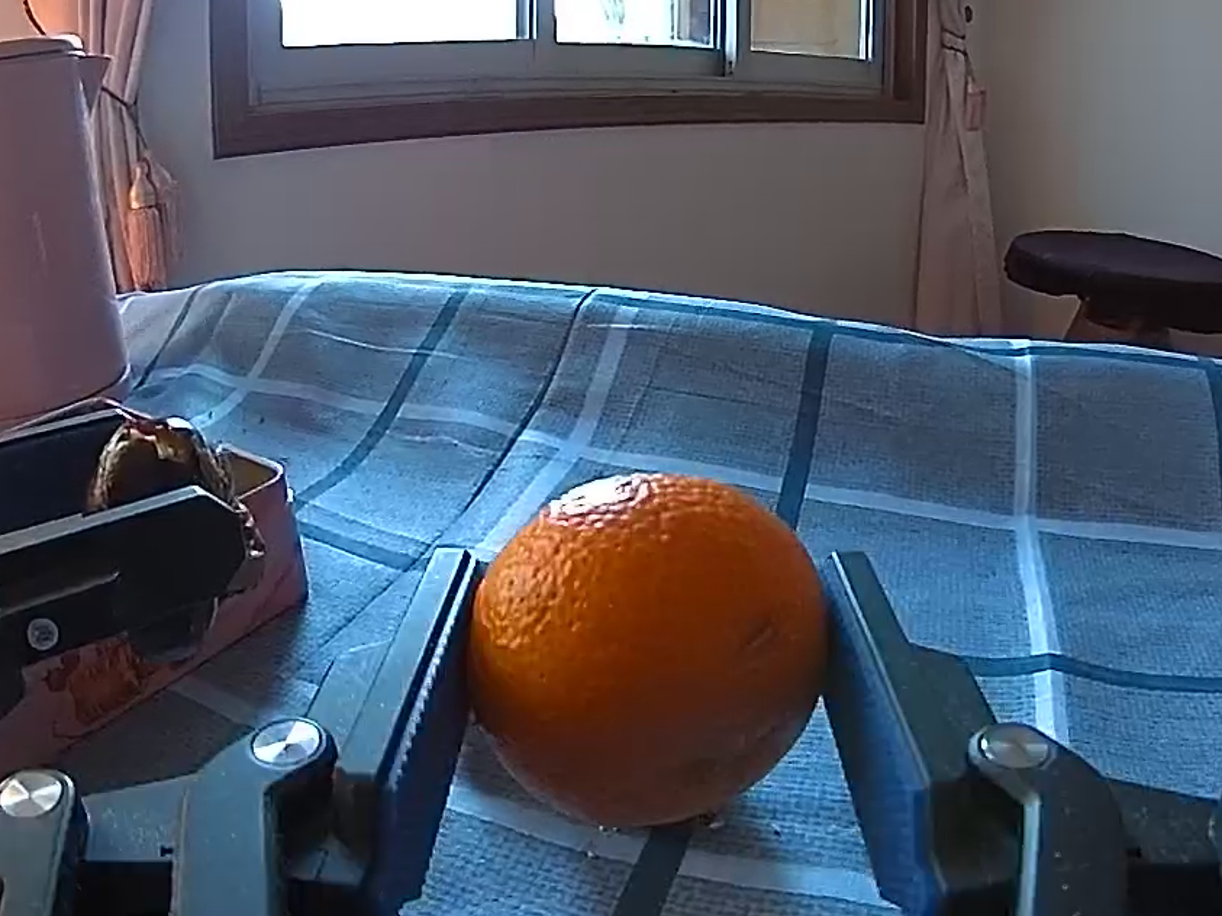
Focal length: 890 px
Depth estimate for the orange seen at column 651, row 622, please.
Around 93 mm.
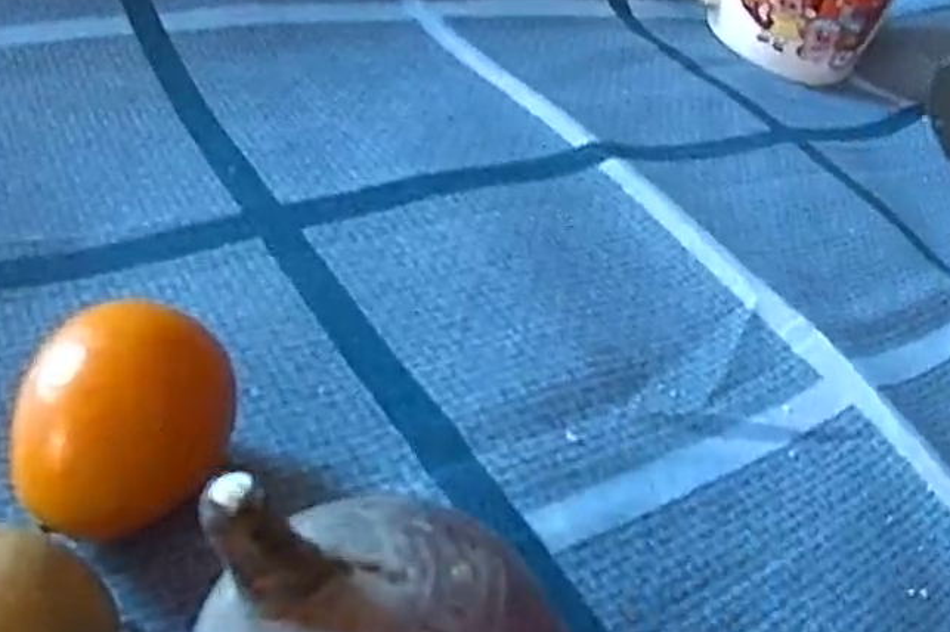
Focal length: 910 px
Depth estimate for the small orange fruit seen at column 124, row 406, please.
Around 131 mm.
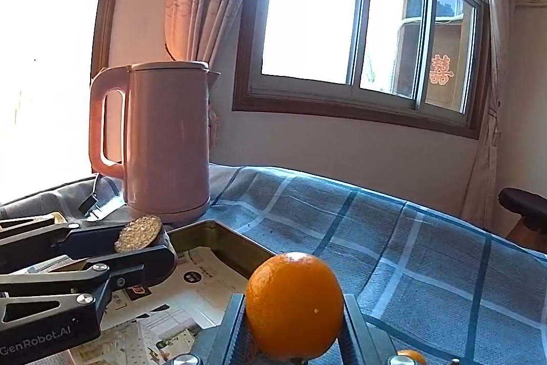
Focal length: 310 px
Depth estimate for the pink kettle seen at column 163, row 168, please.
Around 408 mm.
